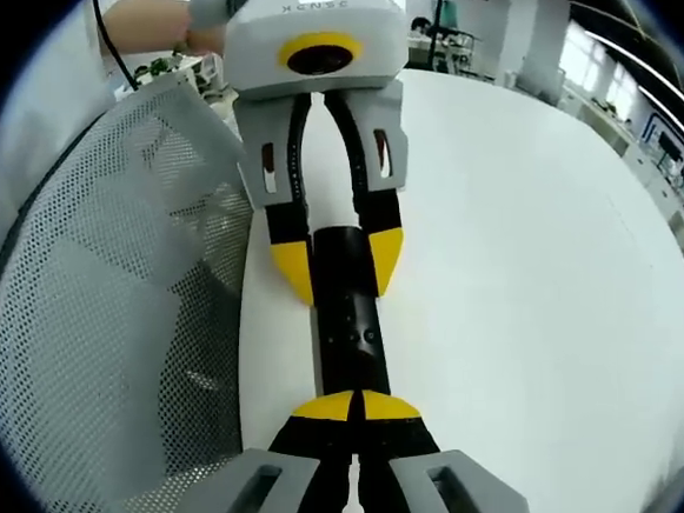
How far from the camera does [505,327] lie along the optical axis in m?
0.152

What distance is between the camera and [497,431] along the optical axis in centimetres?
11.1

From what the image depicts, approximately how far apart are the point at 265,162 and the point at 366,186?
60mm

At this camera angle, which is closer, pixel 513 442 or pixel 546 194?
pixel 513 442

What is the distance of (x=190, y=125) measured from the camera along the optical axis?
0.189 m

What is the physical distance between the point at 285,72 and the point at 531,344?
234 mm

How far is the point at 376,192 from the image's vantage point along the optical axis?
13.9 cm

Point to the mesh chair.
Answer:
[105,311]

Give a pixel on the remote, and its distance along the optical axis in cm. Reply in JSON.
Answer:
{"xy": [346, 322], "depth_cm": 15.2}

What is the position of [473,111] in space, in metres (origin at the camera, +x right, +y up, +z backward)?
(0.248, 0.286, -0.371)

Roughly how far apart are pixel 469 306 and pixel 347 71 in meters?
0.169

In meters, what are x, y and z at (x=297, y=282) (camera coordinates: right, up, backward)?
(-0.029, -0.017, -0.158)

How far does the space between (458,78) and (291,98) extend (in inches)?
27.57

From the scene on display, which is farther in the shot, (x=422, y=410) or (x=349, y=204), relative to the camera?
(x=349, y=204)

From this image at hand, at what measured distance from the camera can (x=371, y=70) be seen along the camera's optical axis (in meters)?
0.090

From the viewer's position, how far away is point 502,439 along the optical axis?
0.107m

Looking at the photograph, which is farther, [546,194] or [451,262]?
[546,194]

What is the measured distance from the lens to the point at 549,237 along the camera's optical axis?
0.199m

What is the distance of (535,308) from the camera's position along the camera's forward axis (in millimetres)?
158
